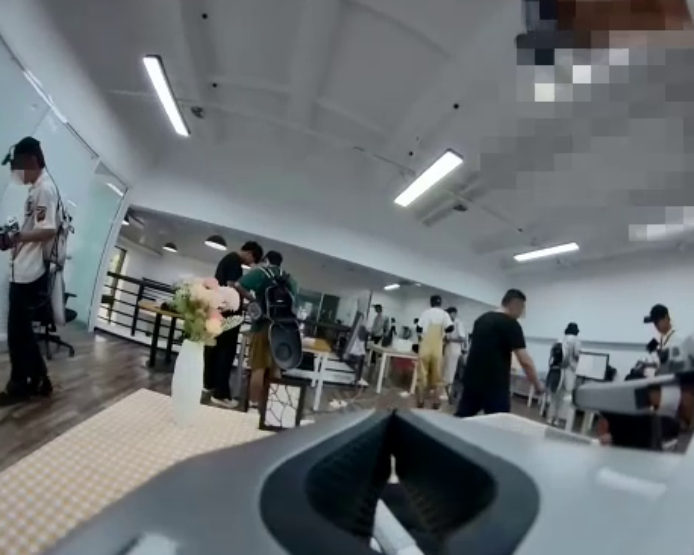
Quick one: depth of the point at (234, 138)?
About 3.43 m
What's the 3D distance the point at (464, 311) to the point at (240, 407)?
About 4.71 m
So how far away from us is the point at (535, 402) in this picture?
About 3.17 m
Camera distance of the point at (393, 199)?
About 4.15 m
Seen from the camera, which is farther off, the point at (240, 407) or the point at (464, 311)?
The point at (464, 311)
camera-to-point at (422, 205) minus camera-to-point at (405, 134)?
About 1.22 m
